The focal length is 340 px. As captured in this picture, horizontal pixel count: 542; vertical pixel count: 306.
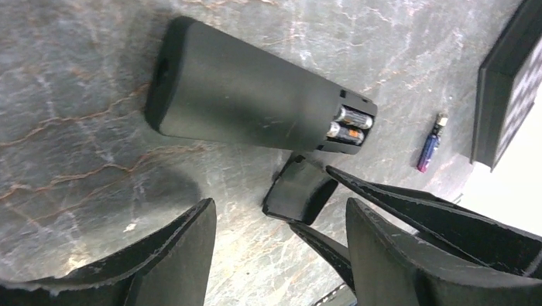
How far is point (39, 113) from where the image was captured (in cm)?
9.3

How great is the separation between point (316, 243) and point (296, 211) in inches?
0.92

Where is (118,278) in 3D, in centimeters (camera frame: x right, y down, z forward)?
(-3.0, 2.5, 6.6)

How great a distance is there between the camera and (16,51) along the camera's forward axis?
0.277ft

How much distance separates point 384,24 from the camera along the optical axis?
19.5cm

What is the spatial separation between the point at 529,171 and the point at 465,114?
350mm

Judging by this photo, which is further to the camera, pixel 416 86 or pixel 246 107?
pixel 416 86

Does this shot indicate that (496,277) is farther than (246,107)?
No

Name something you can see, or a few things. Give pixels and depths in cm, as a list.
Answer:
- black remote control [245, 100]: 12.5 cm

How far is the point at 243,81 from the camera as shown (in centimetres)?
12.1

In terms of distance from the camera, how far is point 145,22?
0.337 feet

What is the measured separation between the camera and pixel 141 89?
4.35 inches

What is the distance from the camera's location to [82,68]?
0.096m

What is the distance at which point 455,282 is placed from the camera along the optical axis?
0.055m

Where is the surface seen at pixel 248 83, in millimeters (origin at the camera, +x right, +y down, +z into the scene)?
(-8, -25, 123)

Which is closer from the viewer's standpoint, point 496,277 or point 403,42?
point 496,277

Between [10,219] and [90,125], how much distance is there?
1.40 inches

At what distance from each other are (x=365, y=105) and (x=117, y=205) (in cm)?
14.4
